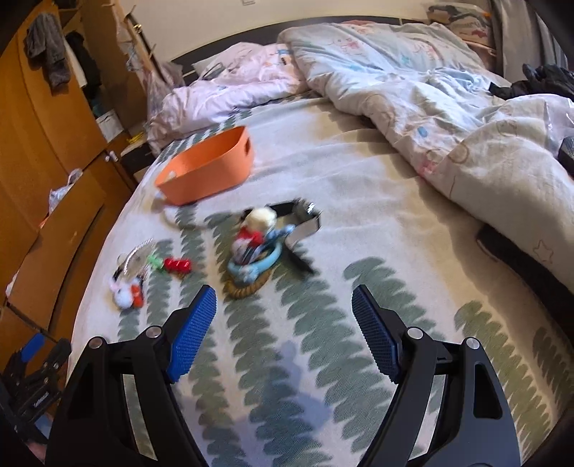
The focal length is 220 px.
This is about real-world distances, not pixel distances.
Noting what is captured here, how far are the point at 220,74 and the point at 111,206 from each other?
944mm

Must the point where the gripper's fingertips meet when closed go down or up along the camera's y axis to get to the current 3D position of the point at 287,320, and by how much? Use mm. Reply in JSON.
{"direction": "down", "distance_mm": 42}

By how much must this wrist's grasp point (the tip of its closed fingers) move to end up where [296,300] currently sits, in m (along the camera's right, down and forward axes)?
(0.011, 0.027, 0.064)

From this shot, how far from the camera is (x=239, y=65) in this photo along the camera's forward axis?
774mm

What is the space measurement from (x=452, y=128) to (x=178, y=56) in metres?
1.672

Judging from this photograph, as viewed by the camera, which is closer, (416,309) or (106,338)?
(416,309)

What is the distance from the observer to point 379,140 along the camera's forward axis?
36.3cm

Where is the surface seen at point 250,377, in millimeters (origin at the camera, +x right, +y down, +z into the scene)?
(-28, 124, 157)

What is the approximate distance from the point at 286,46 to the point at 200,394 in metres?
1.206

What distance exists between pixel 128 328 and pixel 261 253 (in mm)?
225

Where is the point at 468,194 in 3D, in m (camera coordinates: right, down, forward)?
(0.218, -0.042, 0.192)

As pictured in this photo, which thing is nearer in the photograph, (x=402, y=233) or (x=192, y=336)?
(x=192, y=336)

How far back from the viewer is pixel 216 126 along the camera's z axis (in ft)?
2.342

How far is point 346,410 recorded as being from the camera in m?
0.118

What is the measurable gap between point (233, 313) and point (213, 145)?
37.5 centimetres

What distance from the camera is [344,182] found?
302mm

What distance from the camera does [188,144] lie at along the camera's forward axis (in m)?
0.675

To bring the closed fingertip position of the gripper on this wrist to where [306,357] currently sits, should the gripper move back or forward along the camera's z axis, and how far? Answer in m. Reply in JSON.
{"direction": "forward", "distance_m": 0.027}

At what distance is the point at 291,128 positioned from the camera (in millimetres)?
523

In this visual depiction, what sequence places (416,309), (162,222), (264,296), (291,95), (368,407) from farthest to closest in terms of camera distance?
(291,95)
(162,222)
(264,296)
(416,309)
(368,407)

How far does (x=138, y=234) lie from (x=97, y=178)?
3.833ft

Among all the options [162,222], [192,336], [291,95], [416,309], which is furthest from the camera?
[291,95]

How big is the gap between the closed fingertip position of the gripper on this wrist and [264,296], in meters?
0.086

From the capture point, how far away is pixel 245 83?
2.515 ft

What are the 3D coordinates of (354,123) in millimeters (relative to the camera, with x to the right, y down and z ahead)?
(163, -245, 452)

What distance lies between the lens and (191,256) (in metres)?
0.306

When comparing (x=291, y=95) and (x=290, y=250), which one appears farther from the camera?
(x=291, y=95)
